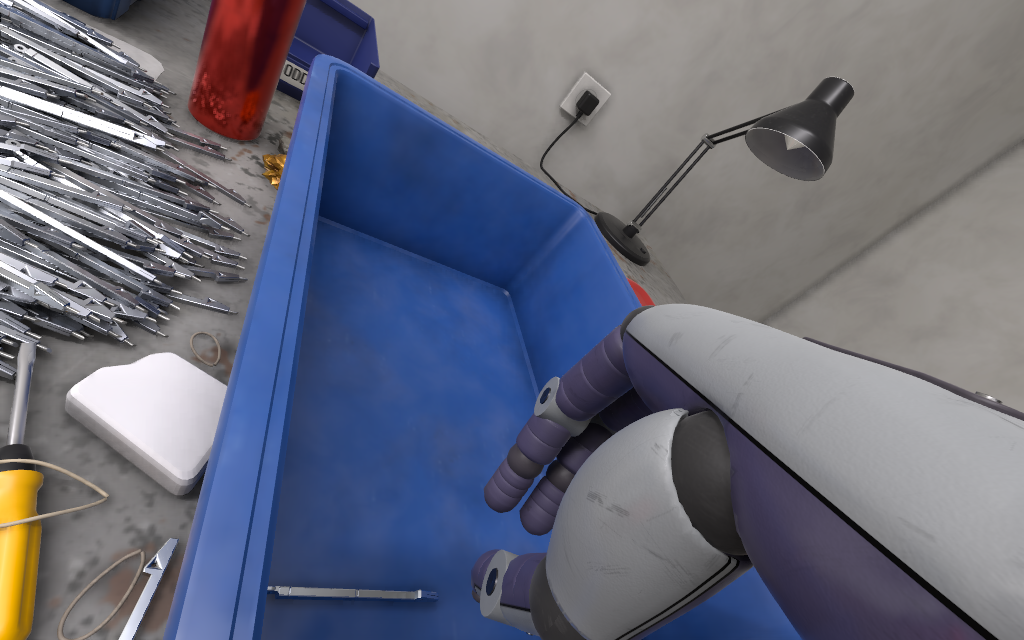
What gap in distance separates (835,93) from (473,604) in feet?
2.702

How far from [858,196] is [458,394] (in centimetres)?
153.5

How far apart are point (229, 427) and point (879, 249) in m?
1.954

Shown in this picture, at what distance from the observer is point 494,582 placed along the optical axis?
132mm

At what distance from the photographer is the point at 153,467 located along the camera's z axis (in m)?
0.213

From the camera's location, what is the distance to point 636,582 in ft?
0.259

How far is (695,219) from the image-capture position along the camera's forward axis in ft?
4.219

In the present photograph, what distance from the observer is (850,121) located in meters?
1.140

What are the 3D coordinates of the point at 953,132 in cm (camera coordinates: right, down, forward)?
(124.3, -52.8, 123.3)

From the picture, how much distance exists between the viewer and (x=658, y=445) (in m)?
0.079

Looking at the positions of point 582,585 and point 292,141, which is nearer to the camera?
point 582,585

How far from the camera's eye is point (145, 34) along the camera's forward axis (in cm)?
45.0

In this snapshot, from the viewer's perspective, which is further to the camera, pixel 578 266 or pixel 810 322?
pixel 810 322

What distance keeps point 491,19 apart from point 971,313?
1.557 metres

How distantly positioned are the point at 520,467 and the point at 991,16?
5.156 feet

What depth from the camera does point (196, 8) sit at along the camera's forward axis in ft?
1.790

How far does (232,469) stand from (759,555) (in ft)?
0.411

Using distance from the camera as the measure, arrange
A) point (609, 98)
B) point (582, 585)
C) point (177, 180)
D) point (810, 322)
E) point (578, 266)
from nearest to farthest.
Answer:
point (582, 585) → point (177, 180) → point (578, 266) → point (609, 98) → point (810, 322)

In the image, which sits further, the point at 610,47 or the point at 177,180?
the point at 610,47

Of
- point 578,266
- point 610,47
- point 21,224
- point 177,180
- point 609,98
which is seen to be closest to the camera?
point 21,224

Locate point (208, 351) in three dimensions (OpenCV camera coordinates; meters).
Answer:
(-0.194, 0.020, 0.280)

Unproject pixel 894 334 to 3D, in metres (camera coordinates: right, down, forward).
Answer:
(1.232, 0.047, 1.411)

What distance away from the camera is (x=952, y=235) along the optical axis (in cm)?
136.8
